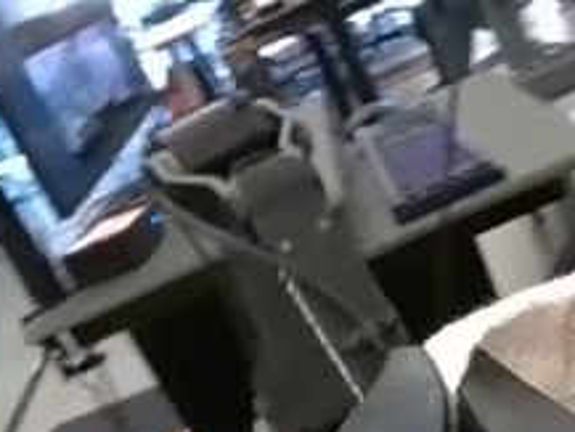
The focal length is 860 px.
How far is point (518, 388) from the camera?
89 mm

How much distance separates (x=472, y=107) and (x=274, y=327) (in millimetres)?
992

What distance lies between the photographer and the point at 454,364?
97mm

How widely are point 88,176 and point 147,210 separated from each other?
0.107 metres

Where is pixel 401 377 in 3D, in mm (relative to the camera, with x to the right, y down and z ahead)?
(13, 18, 92)

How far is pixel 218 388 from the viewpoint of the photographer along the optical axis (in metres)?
1.381

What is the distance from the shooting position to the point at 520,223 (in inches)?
43.96

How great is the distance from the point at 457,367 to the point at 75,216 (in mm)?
1056

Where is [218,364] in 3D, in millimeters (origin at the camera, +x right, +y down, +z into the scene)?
(-106, 236, 1368)

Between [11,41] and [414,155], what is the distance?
588 mm

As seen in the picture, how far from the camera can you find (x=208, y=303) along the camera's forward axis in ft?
4.153

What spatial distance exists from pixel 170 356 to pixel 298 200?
3.007 feet

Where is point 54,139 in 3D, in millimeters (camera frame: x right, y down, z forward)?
(-293, -97, 1131)

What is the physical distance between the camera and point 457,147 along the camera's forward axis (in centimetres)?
129.3

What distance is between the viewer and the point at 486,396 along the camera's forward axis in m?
0.088

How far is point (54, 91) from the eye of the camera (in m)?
1.204

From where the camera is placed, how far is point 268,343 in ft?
2.036
